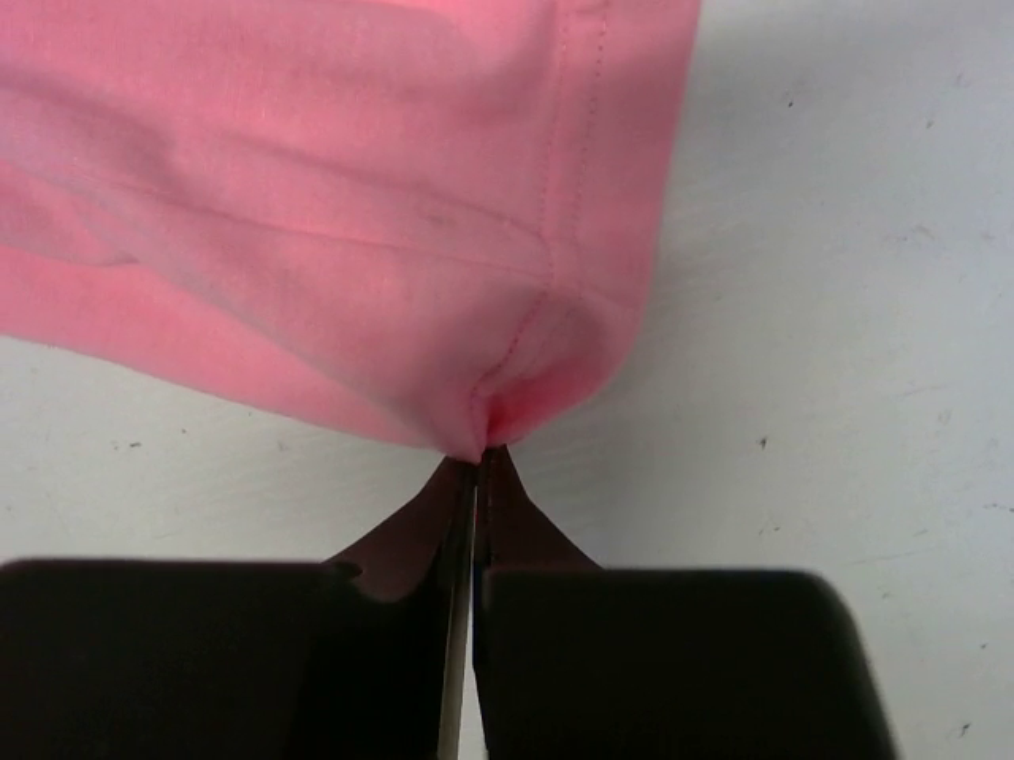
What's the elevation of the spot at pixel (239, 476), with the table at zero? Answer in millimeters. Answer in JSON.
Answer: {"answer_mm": 0}
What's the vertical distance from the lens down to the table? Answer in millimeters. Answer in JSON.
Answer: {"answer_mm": 124}
